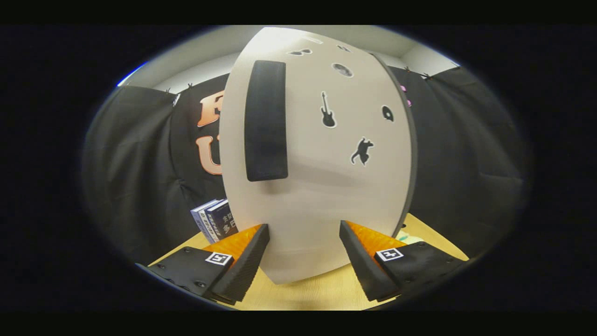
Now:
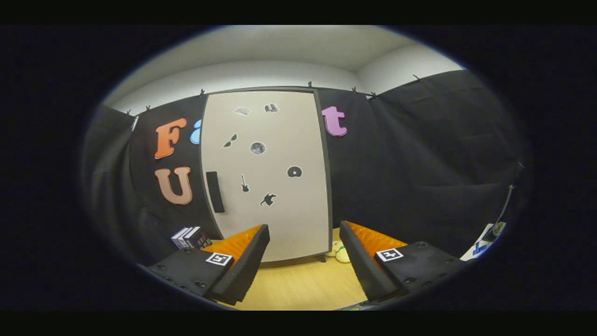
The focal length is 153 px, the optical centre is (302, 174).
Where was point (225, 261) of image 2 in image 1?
on the gripper
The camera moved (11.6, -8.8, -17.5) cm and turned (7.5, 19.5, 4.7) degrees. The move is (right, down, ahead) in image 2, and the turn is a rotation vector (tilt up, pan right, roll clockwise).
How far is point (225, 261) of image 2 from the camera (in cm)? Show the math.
Match in image 1: it moves with the camera, so can't triangulate
Estimated depth ≈ 6.9 cm
